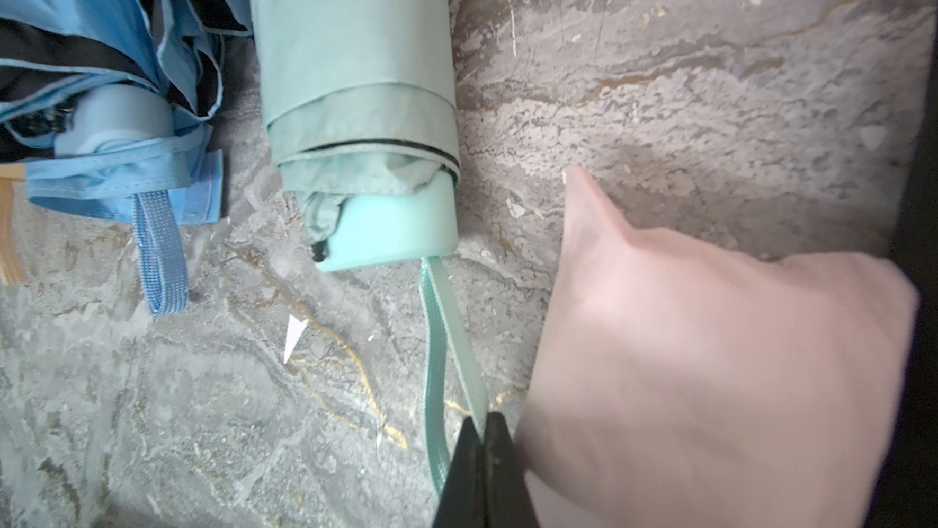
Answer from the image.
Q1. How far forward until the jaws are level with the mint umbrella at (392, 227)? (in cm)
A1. 2.1 centimeters

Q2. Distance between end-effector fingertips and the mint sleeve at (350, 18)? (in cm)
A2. 11.5 centimeters

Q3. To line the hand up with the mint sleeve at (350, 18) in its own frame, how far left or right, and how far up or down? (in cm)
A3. left: 4.0 centimeters / up: 9.4 centimeters

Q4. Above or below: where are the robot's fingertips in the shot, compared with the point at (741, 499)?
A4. above

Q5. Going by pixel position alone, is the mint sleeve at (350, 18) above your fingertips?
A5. yes

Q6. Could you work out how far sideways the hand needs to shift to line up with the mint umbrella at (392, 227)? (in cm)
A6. left: 2.6 centimeters

